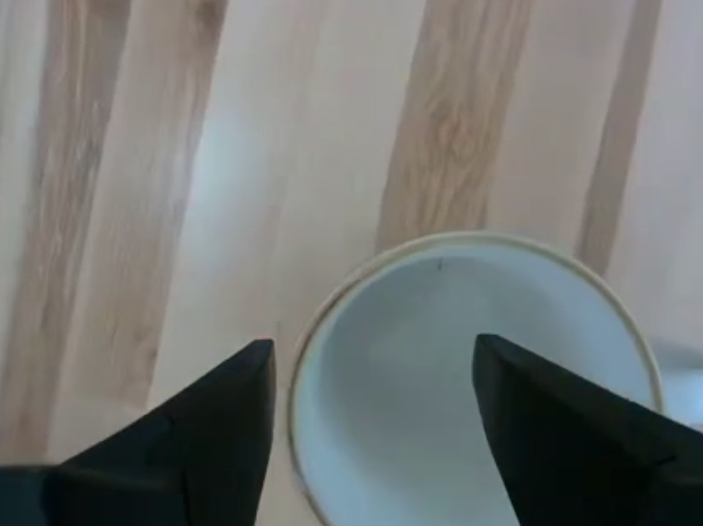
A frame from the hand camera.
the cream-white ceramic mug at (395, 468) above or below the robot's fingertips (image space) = below
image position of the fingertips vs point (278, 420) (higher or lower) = higher
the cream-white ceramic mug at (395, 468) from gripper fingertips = 16.9 cm
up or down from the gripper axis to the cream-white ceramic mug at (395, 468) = down
